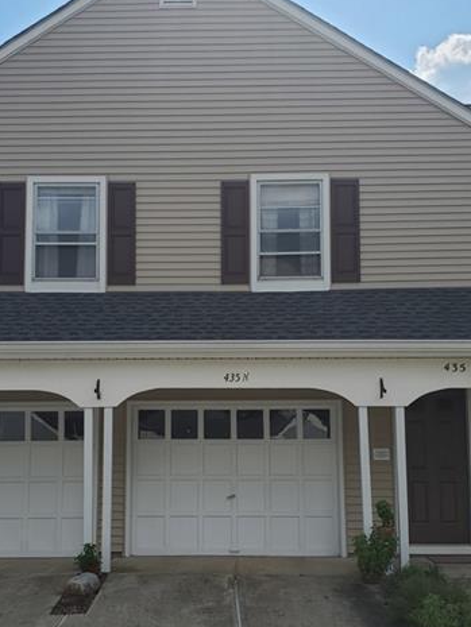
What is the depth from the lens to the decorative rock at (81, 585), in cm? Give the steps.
Opposite edges: (65, 586), (101, 583)
Physical size across the view ≈ 40.2 cm
Apparent size = √((101 - 65)² + (586 - 583)²) = 36 px
Focal length ≈ 570 px
Depth = focal length · physical size / apparent size = 570 · 40.2 / 36 = 636.5 cm
